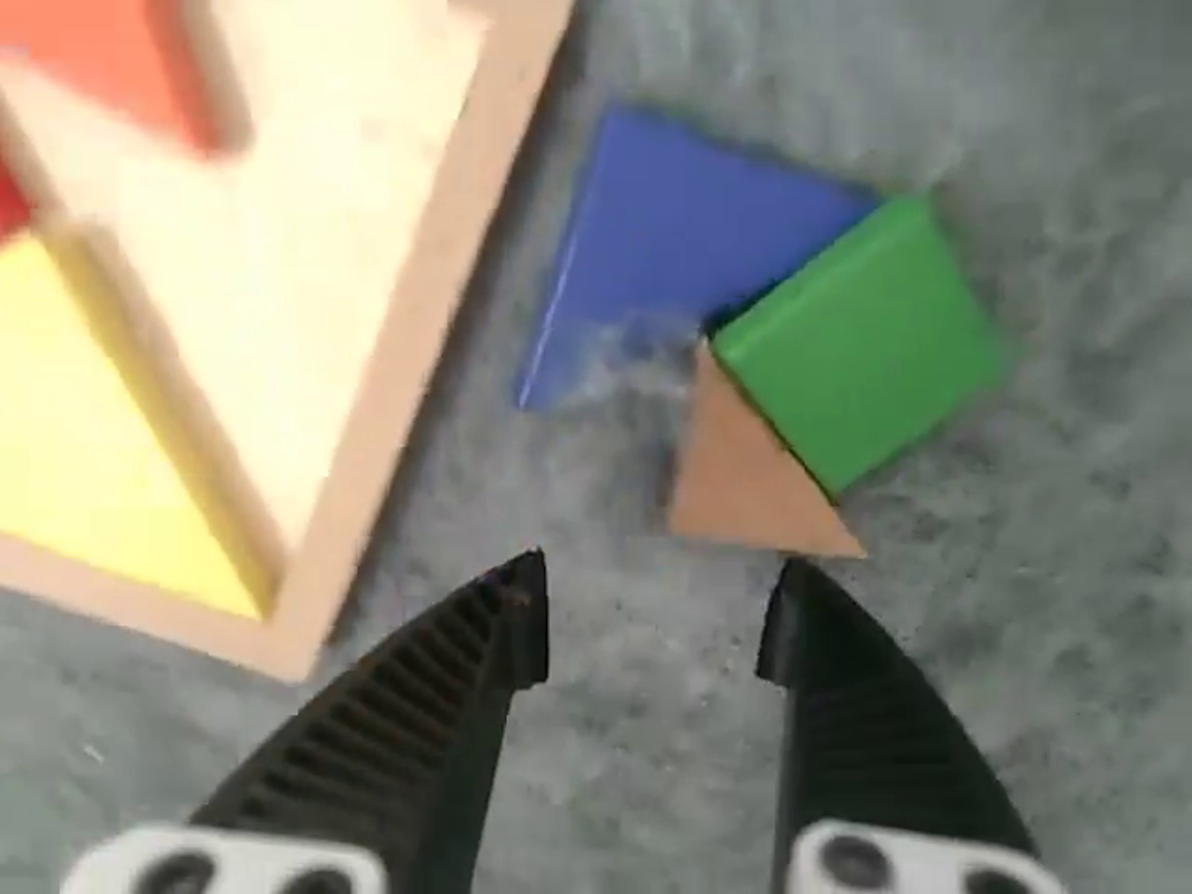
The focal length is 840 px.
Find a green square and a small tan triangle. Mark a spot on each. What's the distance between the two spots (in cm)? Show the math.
Green square: pixel (861, 339), depth ≈ 12.8 cm
Small tan triangle: pixel (745, 481), depth ≈ 13.8 cm
Difference across the image ≈ 2.7 cm
Depth difference = 13.8 − 12.8 = 1.0 cm
Total distance = √(difference across the image² + depth difference²) = √(2.7² + 1.0²) = 2.9 cm
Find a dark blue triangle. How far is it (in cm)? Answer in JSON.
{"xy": [699, 231], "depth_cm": 12.6}
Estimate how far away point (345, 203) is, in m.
0.129
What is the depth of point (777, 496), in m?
0.139
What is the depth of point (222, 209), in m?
0.129
